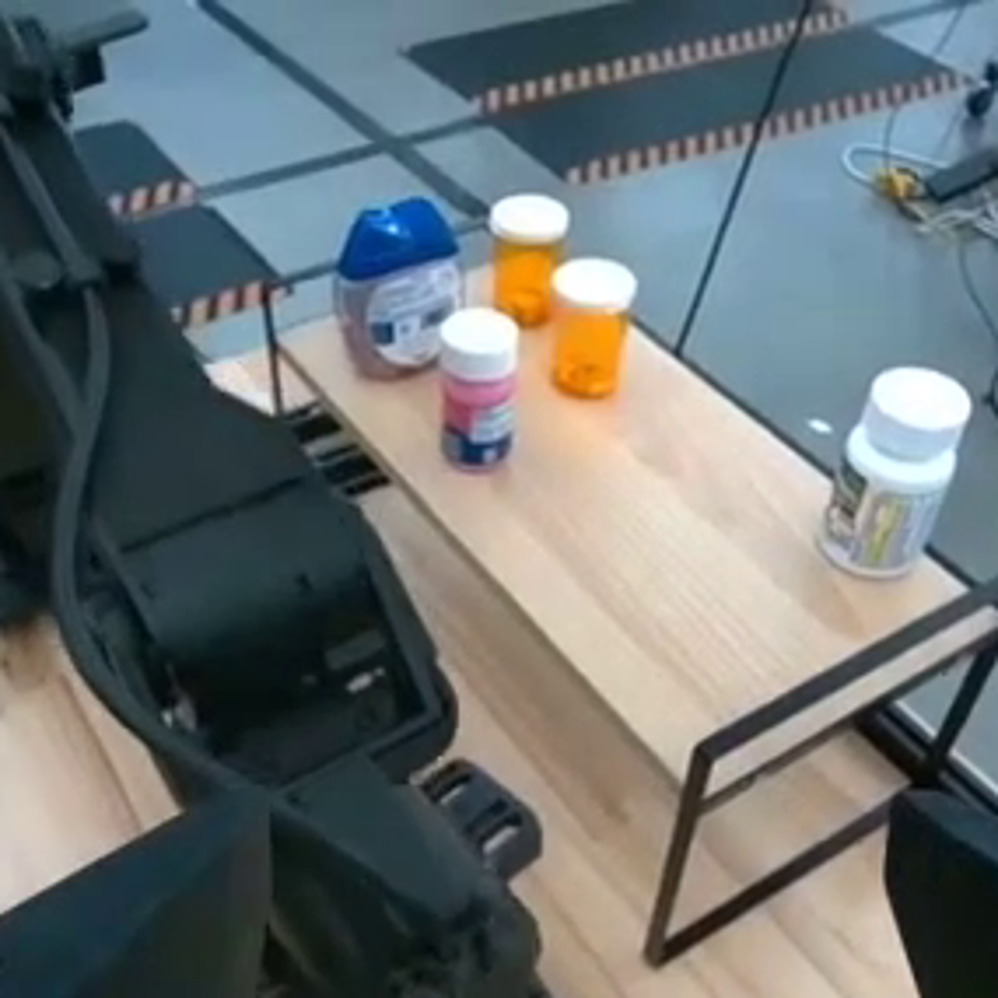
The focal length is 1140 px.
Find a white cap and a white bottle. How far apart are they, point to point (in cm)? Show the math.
White cap: pixel (590, 278), depth ~ 65.8 cm
White bottle: pixel (894, 474), depth ~ 52.0 cm
Difference across the image ~ 18.4 cm
Depth difference = 65.8 - 52.0 = 13.8 cm
Total distance = sqrt(difference across the image**2 + depth difference**2) = sqrt(18.4**2 + 13.8**2) = 23.0 cm
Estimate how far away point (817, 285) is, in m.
2.613
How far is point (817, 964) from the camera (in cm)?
58.6
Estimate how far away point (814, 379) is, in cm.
235.7
